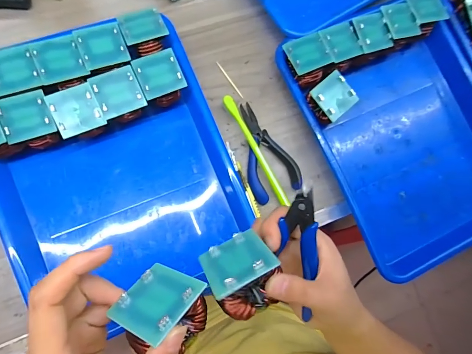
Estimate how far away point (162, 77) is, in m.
0.325
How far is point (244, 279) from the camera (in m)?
0.184
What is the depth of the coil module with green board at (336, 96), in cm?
36.8
